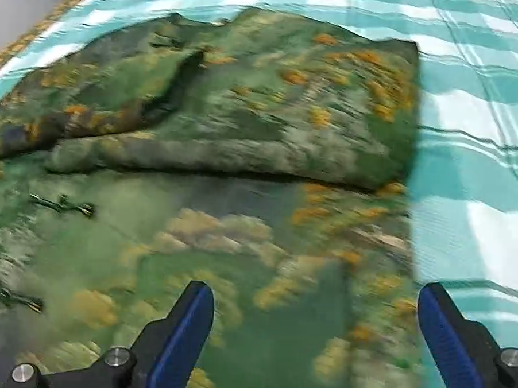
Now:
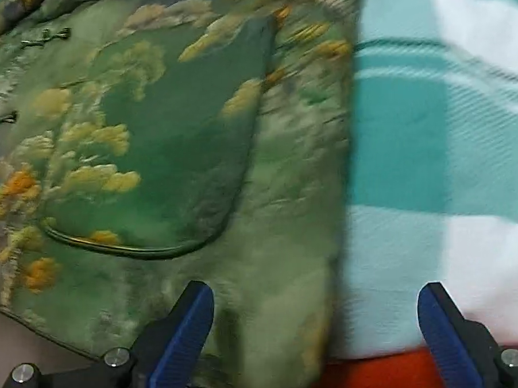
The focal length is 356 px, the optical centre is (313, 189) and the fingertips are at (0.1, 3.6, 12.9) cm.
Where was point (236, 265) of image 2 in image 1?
out of view
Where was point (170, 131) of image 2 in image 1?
[260, 385]
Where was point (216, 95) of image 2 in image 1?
[304, 350]
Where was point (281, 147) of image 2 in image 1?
out of view
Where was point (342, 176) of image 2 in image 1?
out of view
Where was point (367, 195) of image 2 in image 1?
out of view
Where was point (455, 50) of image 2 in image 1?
[495, 286]
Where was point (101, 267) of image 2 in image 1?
out of view
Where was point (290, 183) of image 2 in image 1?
out of view
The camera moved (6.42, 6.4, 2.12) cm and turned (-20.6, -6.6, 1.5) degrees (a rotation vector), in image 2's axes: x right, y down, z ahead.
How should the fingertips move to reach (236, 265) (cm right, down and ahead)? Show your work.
In image 1: out of view, so can't triangulate
Estimated depth ≈ 12.4 cm
Right of the camera = (x − centre x) × depth ÷ focal length = (236 − 313) × 12.4 ÷ 356 = -2.7 cm
Down from the camera = (y − centre y) × depth ÷ focal length = (265 − 189) × 12.4 ÷ 356 = 2.6 cm
From the fingertips = (right, down, depth) − fingertips = (-2.7, 2.6, 12.4) − (0.1, 3.6, 12.9) = (-2.8, -1.0, -0.5) cm
Between the fingers? maybe
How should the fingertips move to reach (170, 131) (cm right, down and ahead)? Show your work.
In image 1: (260, 385)
Lens distortion: significant, but it mostly cancels in the depth
Corrected for the turn = (260, 385) rotated by (20.6, 6.6, -1.5) degrees = (308, 240)
Shift in x = 308 − 170 = 138 px
Pixels from centre = 308 − 313 = -5 px
Depth = (focal length × move right − pixels from centre × move ahead) ÷ shift = (356 × 6.42 − (-5) × 2.12) ÷ 138 = (2285.52 − (-10.6)) ÷ 138 = 2296.12 ÷ 138 = 16.6 cm
Right of the camera ≈ -7.2 cm
Down from the camera ≈ -2.9 cm
From the fingertips = (right, down, depth) − fingertips = (-7.2, -2.9, 16.6) − (0.1, 3.6, 12.9) = (-7.3, -6.5, 3.7) cm
Between the fingers? no
